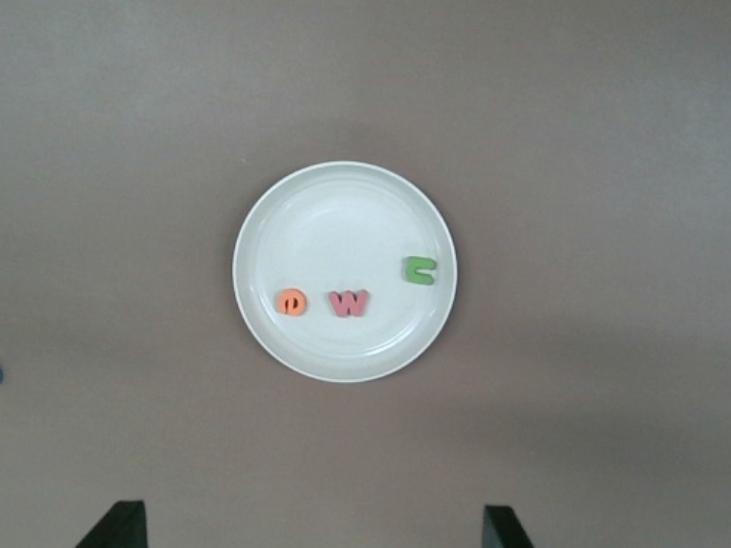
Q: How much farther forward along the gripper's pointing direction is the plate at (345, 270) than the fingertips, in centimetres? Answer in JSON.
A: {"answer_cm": 37.0}
